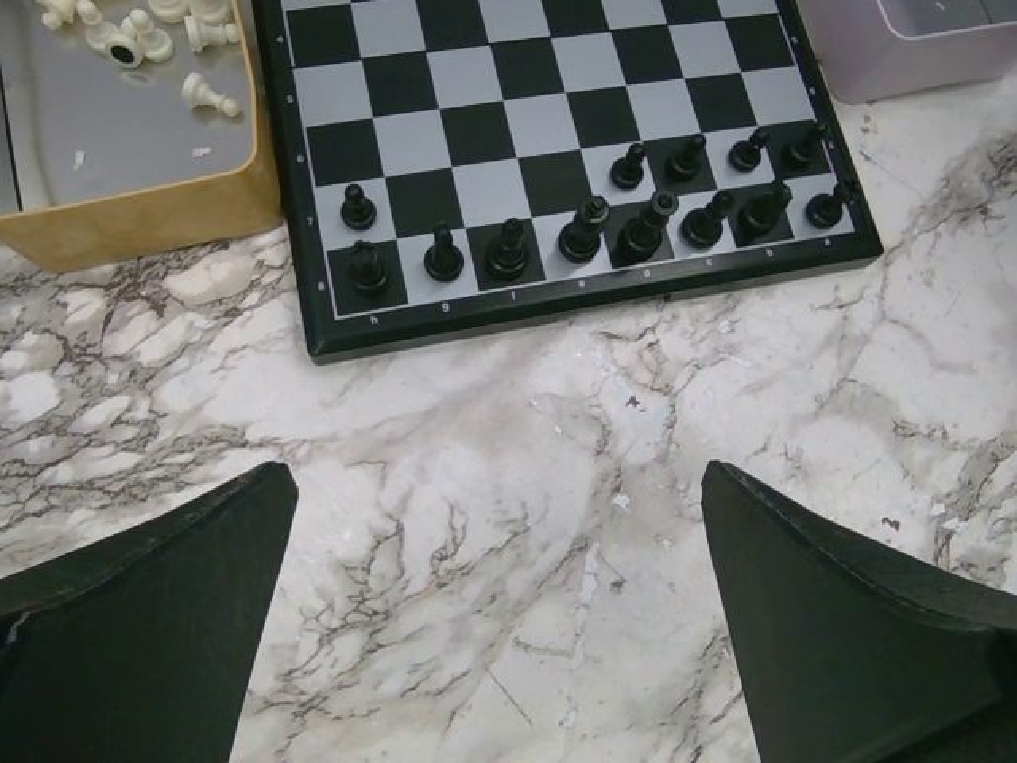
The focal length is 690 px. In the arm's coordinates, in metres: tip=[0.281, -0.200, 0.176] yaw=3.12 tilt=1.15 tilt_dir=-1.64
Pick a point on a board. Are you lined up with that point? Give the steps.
Board: at (469, 104)
Where the gripper would land if lowered straight down: (468, 532)
Gap right in the picture ≈ -0.003 m
Gap up in the picture ≈ 0.201 m
Picture right, in the arm's axes = (cos(yaw), sin(yaw)) = (cos(3.12), sin(3.12)) = (-1.000, 0.022)
Picture up, in the arm's axes = (-sin(yaw), cos(yaw)) = (-0.022, -1.000)
Move = gap right · picture right + gap up · picture up = -0.003 · (-1.000, 0.022) + 0.201 · (-0.022, -1.000) = (-0.001, -0.201) m
Target = tip + move = (0.281, -0.200) + (-0.001, -0.201) = (0.280, -0.401) m
Distance to move = √((-0.001)² + (-0.201)²) = 0.201 m
Lined up (within 0.02 m)? 0.201 ≥ 0.02, so no
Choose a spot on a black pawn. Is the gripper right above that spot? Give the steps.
Black pawn: at (703, 226)
Where the gripper would land if lowered straight down: (468, 532)
Gap right in the picture ≈ 0.106 m
Gap up in the picture ≈ 0.137 m
Picture right, in the arm's axes = (cos(yaw), sin(yaw)) = (cos(3.12), sin(3.12)) = (-1.000, 0.022)
Picture up, in the arm's axes = (-sin(yaw), cos(yaw)) = (-0.022, -1.000)
Move = gap right · picture right + gap up · picture up = 0.106 · (-1.000, 0.022) + 0.137 · (-0.022, -1.000) = (-0.109, -0.135) m
Target = tip + move = (0.281, -0.200) + (-0.109, -0.135) = (0.172, -0.335) m
Distance to move = √((-0.109)² + (-0.135)²) = 0.174 m
Lined up (within 0.02 m)? 0.174 ≥ 0.02, so no
